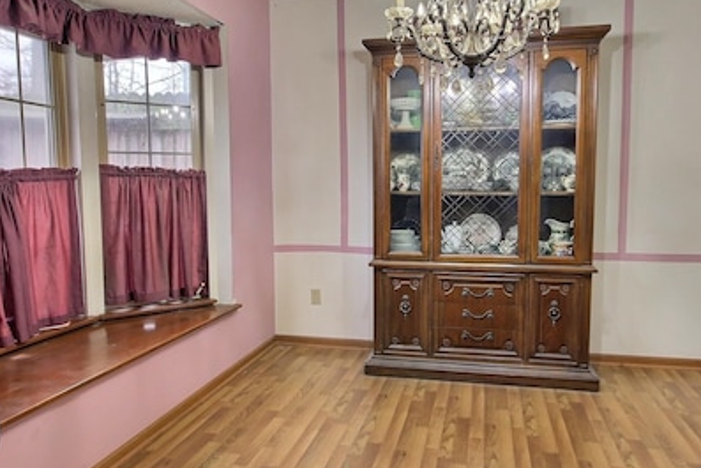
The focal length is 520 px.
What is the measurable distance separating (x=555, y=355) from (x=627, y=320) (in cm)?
70

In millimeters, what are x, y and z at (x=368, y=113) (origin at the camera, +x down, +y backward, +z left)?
(-877, -3756, -131)

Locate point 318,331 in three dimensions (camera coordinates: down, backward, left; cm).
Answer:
(74, -403, 24)

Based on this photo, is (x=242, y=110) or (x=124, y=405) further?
(x=242, y=110)

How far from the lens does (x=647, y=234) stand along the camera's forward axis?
341 cm

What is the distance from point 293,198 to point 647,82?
2.55m

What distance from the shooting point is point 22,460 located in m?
1.95

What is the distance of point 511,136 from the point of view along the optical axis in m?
3.22

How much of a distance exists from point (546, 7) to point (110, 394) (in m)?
2.39

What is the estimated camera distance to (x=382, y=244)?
341cm

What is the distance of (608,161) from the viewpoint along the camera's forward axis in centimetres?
341

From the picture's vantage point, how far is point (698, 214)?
3318mm

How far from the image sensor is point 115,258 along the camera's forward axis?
10.0 feet

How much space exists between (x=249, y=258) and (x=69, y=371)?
1.49 meters

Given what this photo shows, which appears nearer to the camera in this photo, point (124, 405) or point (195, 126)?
point (124, 405)

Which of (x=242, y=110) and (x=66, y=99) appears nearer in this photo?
(x=66, y=99)

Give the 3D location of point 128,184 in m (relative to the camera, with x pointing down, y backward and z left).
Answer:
(-0.29, -3.06, 1.29)

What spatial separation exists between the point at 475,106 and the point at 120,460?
2.72 m

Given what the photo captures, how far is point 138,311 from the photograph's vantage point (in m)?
3.15

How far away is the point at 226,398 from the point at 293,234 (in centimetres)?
135

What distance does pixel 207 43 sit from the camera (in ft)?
10.2
